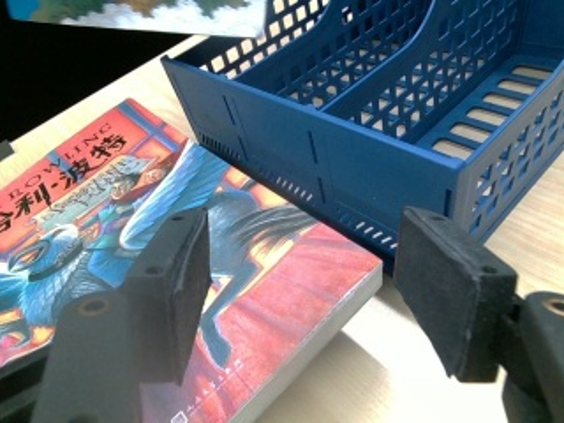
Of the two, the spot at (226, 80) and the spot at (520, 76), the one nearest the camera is the spot at (226, 80).
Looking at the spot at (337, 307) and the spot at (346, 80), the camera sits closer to the spot at (337, 307).
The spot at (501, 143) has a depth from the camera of 17.4 centimetres.
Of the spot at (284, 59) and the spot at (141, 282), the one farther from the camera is the spot at (284, 59).
